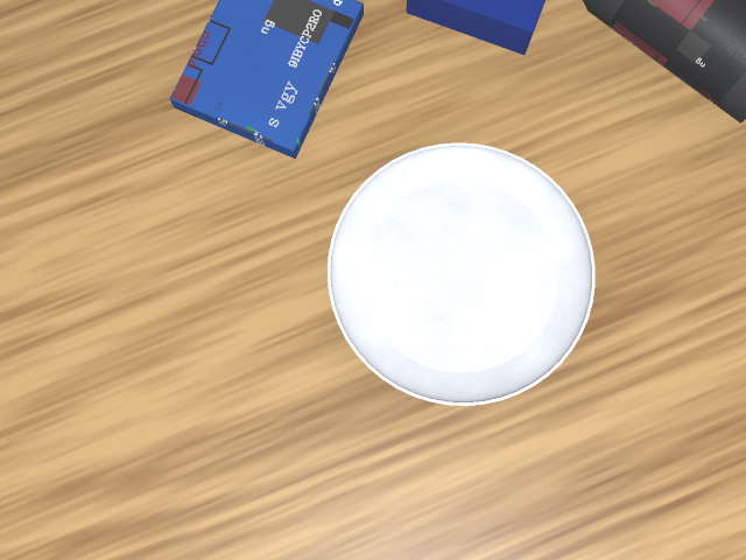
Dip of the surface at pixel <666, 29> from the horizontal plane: 56 deg
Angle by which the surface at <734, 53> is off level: 34 deg
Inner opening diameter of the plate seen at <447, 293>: 13 centimeters
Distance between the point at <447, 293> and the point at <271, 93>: 13 centimeters
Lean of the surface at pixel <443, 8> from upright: 0 deg
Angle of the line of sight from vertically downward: 11 deg
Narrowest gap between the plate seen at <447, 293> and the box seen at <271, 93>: 4 centimeters
